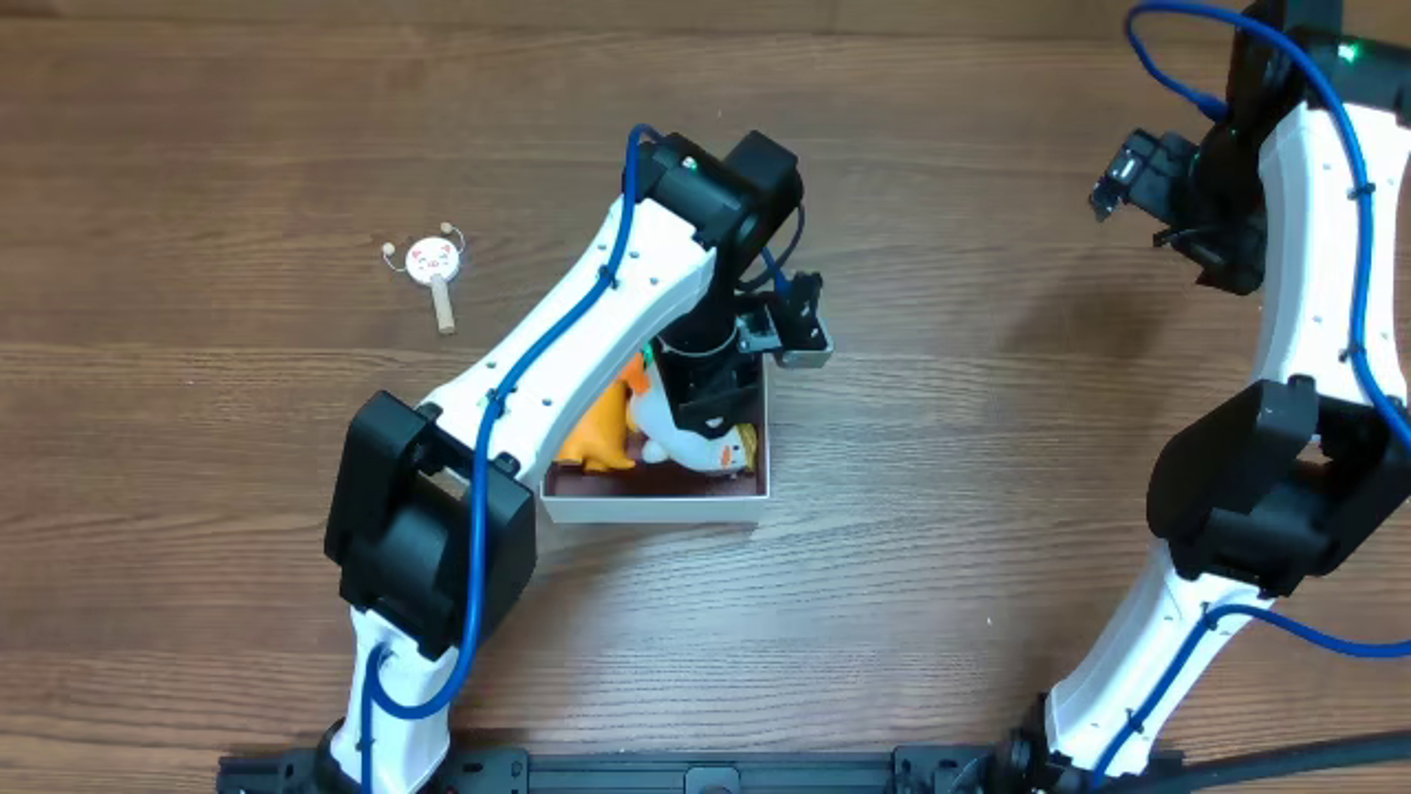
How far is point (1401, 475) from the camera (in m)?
0.494
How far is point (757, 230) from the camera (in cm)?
57.9
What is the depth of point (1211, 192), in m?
0.698
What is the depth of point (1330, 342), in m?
0.507
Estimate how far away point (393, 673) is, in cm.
56.1
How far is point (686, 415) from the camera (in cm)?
70.9
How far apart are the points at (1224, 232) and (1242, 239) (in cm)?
1.3
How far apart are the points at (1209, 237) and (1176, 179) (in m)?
0.049
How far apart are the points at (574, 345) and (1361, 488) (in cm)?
40.2
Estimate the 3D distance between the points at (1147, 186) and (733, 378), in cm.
34.3
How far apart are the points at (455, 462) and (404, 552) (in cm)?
5.5
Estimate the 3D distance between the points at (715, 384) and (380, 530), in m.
0.283
